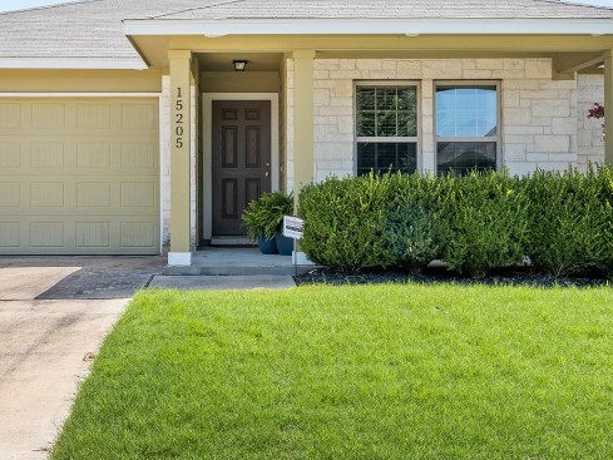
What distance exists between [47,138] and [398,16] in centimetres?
540

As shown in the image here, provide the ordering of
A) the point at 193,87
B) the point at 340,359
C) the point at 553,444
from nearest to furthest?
the point at 553,444 < the point at 340,359 < the point at 193,87

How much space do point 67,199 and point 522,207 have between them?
6.37 m

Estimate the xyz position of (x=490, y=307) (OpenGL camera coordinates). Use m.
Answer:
(1.47, -0.62, -6.43)

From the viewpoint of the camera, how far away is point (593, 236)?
8.22 m

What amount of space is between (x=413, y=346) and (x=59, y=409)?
236 centimetres

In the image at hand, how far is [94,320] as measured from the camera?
6.58 metres

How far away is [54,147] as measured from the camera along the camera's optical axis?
436 inches

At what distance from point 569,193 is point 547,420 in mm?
4570

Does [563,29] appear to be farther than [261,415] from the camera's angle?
Yes

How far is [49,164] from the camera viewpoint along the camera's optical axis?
11.1m

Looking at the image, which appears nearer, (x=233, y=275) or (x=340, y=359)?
(x=340, y=359)

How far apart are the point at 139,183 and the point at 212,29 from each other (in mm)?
3257

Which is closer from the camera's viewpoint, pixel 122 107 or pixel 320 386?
pixel 320 386

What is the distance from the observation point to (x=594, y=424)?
4.31m

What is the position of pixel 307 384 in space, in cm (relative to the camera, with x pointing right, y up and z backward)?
(0, -91, -469)

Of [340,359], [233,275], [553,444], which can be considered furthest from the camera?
[233,275]

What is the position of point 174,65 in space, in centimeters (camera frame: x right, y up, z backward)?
(-162, 202, -938)

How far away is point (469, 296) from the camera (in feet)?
22.4

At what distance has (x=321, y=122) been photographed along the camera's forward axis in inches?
417

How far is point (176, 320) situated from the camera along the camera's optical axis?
602 cm

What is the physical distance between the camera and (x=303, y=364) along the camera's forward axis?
5035 mm

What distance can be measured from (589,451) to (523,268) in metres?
5.03
